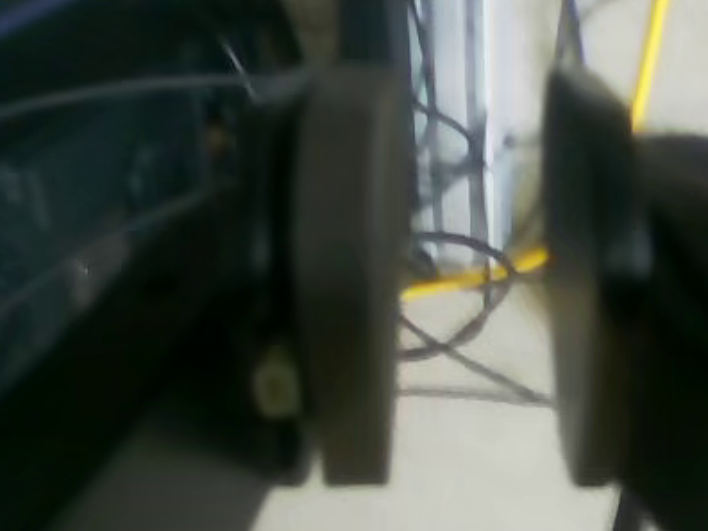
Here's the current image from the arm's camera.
Say the depth of the spot at pixel (x=104, y=195). Give it in cm.
About 62.6 cm.

The spot at pixel (x=458, y=426) is less than 60 cm from camera, true? True or false?
False.

Is the spot at pixel (x=283, y=396) farther from the camera than the spot at pixel (x=75, y=215)? True or false?
False.

Tell me the distance from the camera to the spot at pixel (x=619, y=201). Give it in cm.
Maybe 9.0 cm.

Estimate the distance from the camera to the spot at pixel (x=201, y=481). Give it in cm.
Roughly 8.7 cm from the viewpoint.

How far does the spot at pixel (x=637, y=186) lie from the point of view of this shot (cm)?
It's roughly 9.1 cm from the lens.

